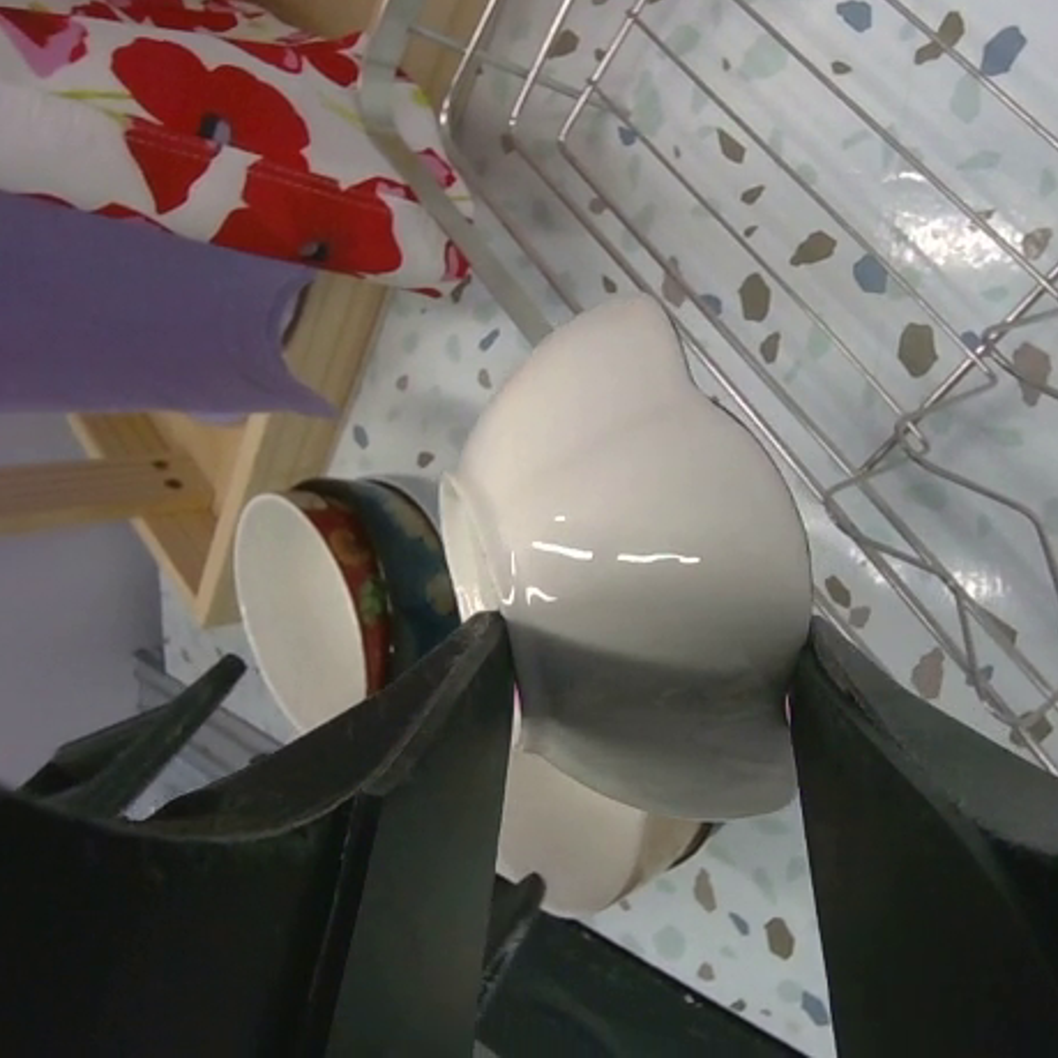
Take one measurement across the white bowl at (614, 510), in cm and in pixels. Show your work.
Real span ≈ 8.5 cm
Opposite edges: (533, 358), (749, 815)
Span in pixels = √((749 - 533)² + (815 - 358)²) = 505 px
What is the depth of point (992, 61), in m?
0.295
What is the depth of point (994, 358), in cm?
30.5
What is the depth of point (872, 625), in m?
0.350
